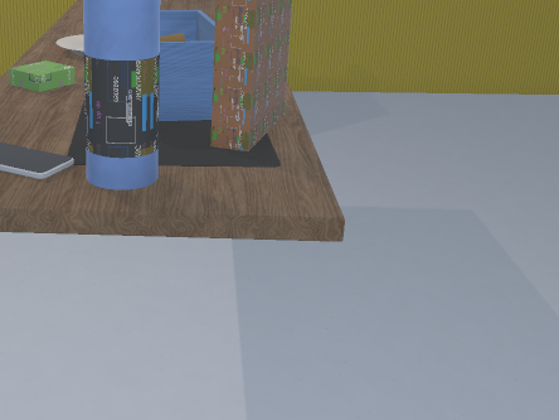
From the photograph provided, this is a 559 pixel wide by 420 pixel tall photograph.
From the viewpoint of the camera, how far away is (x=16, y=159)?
98.3cm

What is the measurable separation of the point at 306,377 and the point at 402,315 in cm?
43.8

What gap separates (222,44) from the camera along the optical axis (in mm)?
1045

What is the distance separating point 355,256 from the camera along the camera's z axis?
8.702 ft

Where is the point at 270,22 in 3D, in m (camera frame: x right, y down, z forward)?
(-0.013, -0.258, 1.094)

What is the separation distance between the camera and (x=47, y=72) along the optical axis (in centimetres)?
132.0

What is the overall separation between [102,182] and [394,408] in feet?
3.937

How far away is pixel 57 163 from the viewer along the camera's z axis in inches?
38.57

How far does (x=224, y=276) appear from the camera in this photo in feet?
8.049

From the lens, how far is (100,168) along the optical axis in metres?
0.928

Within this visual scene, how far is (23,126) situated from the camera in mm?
1136

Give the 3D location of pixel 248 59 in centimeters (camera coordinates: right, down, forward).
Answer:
(-4.0, -19.7, 104.4)

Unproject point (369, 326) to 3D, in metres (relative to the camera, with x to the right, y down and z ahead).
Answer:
(0.245, 0.317, 2.254)

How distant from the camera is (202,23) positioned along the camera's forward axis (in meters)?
1.400

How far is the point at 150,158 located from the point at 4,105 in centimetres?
41.8
